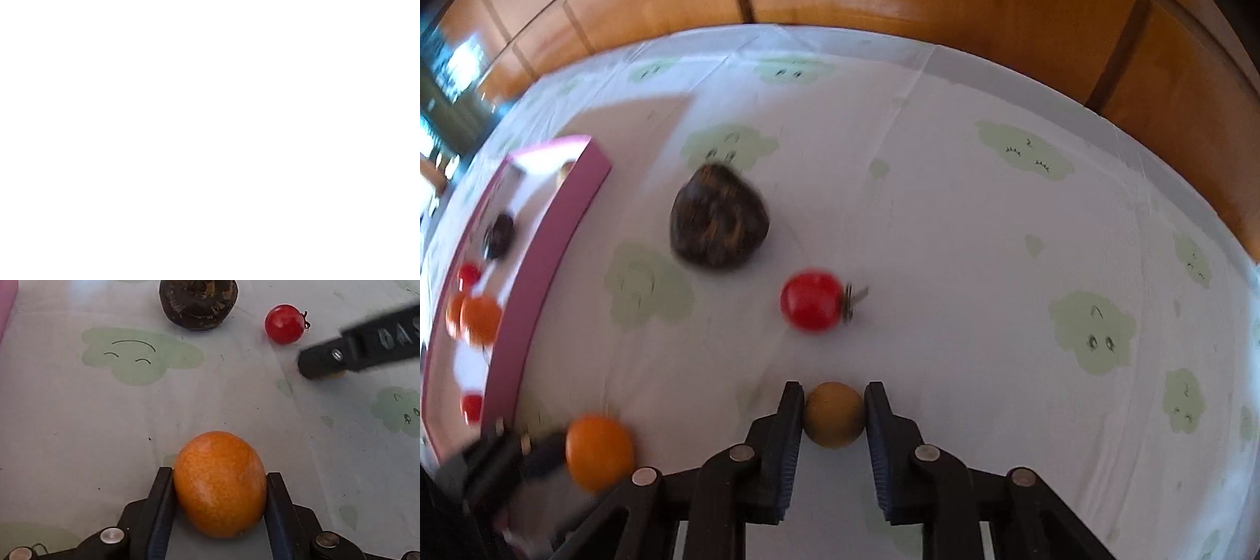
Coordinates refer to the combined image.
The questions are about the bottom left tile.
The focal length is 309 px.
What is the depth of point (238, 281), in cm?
23.8
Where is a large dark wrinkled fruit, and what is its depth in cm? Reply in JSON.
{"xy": [198, 297], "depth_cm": 17.4}
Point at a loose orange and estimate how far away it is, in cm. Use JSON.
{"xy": [221, 483], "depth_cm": 9.8}
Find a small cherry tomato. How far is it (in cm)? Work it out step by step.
Location: (286, 323)
Edge pixels: (266, 316), (303, 333)
Apparent size = sqrt((303 - 266)^2 + (333 - 316)^2) = 41 px
Actual size ≈ 2.6 cm
Distance from the camera = focal length * actual size / apparent size = 309 * 2.6 / 41 = 19.6 cm
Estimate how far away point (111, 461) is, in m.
0.121
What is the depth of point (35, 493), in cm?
10.2
